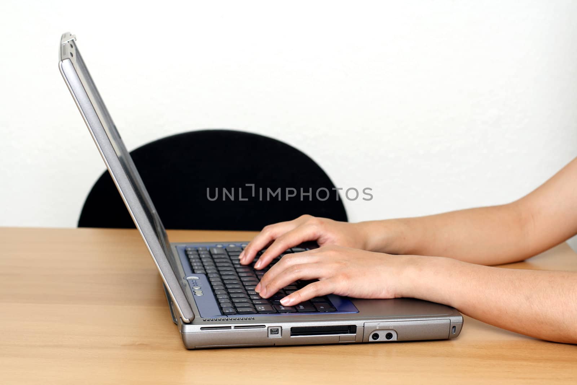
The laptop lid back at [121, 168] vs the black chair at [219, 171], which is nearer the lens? The nearer one is the laptop lid back.
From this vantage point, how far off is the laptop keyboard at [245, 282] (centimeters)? About 93.7 cm from the camera.
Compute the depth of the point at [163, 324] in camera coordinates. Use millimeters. Close to 870 mm.
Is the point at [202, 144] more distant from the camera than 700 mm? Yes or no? yes
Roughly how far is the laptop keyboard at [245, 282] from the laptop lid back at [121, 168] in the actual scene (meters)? Approximately 0.217 m.
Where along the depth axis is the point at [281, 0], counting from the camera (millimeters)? Estimated at 1596 mm.
